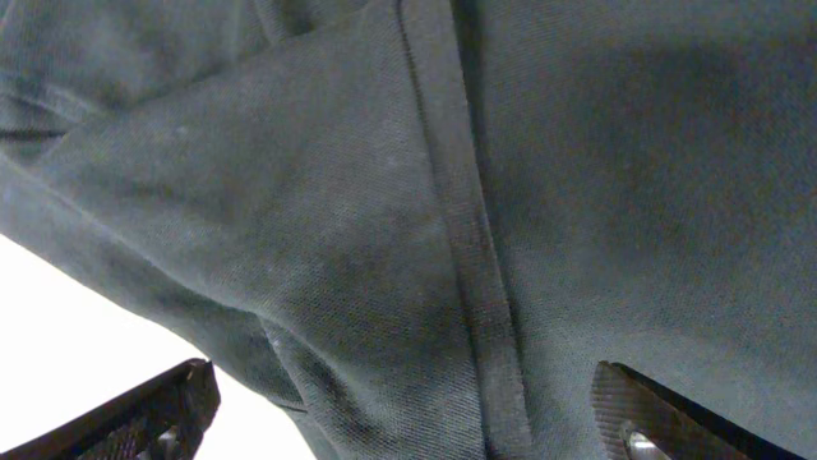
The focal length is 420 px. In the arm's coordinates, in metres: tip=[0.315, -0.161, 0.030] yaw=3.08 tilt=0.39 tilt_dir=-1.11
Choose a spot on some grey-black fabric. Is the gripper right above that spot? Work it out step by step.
Grey-black fabric: at (435, 199)
Going straight down, the gripper lands at: (428, 327)
Error right in the picture ≈ 0.002 m
Error up in the picture ≈ 0.040 m
Picture right, in the arm's axes = (cos(yaw), sin(yaw)) = (cos(3.08), sin(3.08)) = (-0.998, 0.062)
Picture up, in the arm's axes = (-sin(yaw), cos(yaw)) = (-0.062, -0.998)
Move = error right · picture right + error up · picture up = 0.002 · (-0.998, 0.062) + 0.040 · (-0.062, -0.998) = (-0.004, -0.040) m
Target = tip + move = (0.315, -0.161) + (-0.004, -0.040) = (0.311, -0.201) m
Length of the move = √((-0.004)² + (-0.040)²) = 0.040 m
Lined up (within 0.02 m)? 0.040 ≥ 0.02, so no
